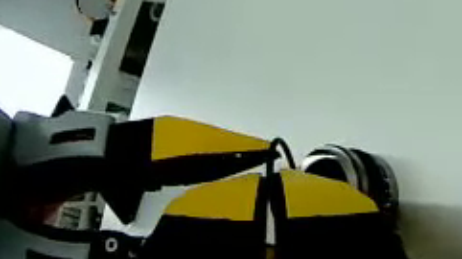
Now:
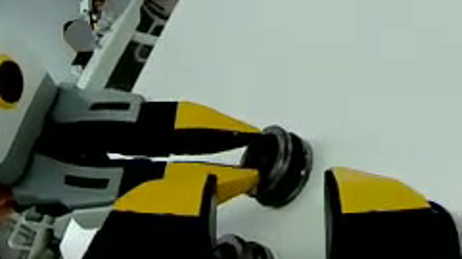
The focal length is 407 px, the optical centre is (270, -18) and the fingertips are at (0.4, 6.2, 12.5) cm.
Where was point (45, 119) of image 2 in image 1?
out of view
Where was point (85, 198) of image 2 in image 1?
out of view
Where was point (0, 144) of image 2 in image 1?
out of view
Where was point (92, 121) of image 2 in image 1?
[55, 160]
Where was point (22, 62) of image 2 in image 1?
out of view
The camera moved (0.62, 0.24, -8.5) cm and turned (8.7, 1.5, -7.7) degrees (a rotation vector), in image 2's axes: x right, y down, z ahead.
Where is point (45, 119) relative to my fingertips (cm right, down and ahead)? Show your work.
Match in image 1: out of view, so can't triangulate
Estimated depth ≈ 20.1 cm
Right of the camera ≈ -13.1 cm
Down from the camera ≈ 8.0 cm
Offset = (right, down, depth) − fingertips = (-13.1, 8.0, 20.1) − (0.4, 6.2, 12.5) = (-13.5, 1.8, 7.6) cm
Between the fingers? no
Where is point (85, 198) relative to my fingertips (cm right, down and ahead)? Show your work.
Match in image 1: out of view, so can't triangulate
Estimated depth ≈ 16.5 cm
Right of the camera ≈ -9.1 cm
Down from the camera ≈ 10.7 cm
Offset = (right, down, depth) − fingertips = (-9.1, 10.7, 16.5) − (0.4, 6.2, 12.5) = (-9.5, 4.5, 4.0) cm
Between the fingers? no
